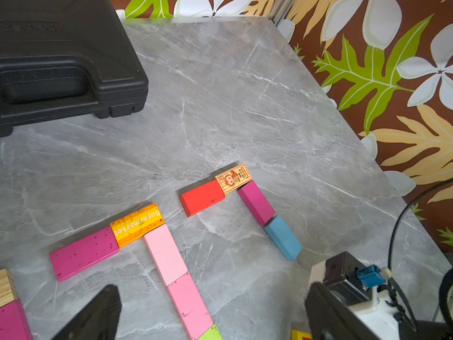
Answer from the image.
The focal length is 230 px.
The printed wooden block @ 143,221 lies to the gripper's left.
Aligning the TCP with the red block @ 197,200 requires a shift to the left.
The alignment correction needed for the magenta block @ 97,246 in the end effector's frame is 4.9 inches to the left and 3.6 inches down.
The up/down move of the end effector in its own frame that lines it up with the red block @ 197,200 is 3.5 inches down.
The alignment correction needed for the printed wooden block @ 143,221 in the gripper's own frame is 3.3 inches to the left and 3.5 inches down.
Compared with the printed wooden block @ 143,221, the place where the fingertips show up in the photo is lower.
